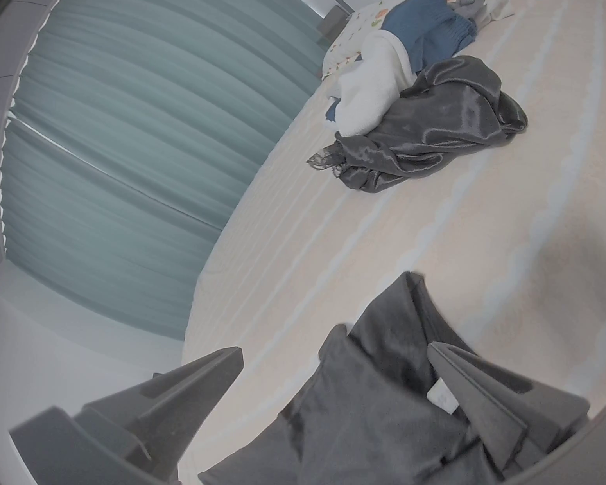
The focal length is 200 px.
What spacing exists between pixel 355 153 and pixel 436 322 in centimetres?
19.9

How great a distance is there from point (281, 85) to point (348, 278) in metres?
1.441

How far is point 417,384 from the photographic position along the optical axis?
0.342 ft

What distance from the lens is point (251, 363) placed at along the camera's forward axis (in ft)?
1.026

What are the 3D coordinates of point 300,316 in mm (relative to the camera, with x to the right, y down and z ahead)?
(-4, 96, 256)

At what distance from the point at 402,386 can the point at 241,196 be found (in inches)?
60.05

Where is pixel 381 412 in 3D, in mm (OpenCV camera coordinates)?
(52, 122, 110)

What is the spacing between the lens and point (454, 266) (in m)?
0.127

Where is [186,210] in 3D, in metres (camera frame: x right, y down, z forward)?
(-0.869, -0.236, 1.415)

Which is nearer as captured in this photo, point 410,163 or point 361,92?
point 410,163

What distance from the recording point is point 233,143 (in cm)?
127.3

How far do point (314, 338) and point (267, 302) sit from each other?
0.490ft

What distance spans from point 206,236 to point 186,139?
724 millimetres

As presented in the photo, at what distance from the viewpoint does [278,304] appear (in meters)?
0.315

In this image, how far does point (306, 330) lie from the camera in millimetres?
235

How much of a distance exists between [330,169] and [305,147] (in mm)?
238

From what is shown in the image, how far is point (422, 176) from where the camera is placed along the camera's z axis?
0.600ft

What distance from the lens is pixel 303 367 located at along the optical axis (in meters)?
0.212

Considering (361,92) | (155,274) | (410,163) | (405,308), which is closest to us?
(405,308)

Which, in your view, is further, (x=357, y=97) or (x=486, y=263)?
(x=357, y=97)

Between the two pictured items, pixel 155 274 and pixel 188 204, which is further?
pixel 155 274

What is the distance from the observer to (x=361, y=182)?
24.3 cm

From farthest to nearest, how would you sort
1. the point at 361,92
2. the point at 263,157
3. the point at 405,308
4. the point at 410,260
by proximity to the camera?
the point at 263,157 → the point at 361,92 → the point at 410,260 → the point at 405,308
